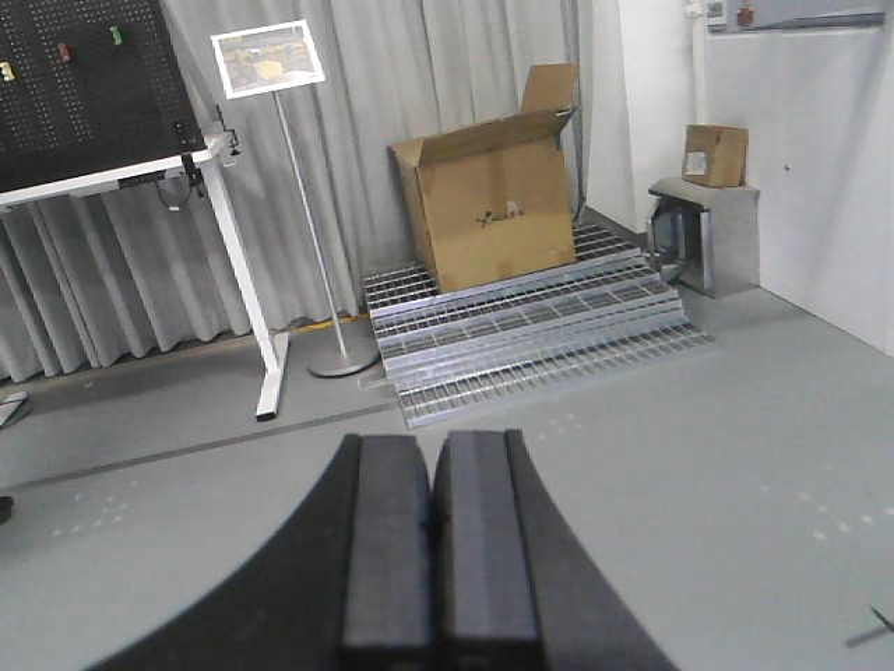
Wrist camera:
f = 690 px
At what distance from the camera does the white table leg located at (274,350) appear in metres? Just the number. 2.41
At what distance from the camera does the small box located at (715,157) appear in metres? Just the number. 2.30
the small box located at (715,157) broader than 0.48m No
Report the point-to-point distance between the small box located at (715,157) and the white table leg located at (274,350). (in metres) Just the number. 1.63
